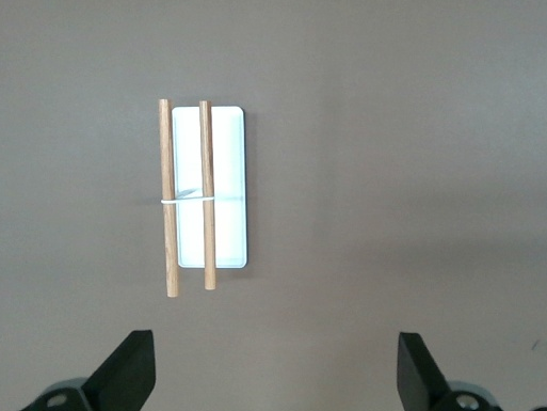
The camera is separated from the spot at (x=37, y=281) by 68 centimeters.
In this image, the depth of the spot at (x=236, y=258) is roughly 63 centimeters.
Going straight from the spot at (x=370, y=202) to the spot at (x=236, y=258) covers 22 centimeters.
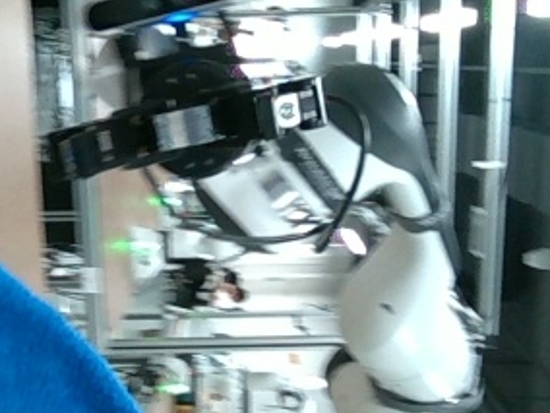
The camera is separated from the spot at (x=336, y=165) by 58 centimeters.
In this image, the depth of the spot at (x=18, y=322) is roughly 18 centimeters.
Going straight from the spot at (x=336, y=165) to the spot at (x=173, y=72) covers 16 centimeters.
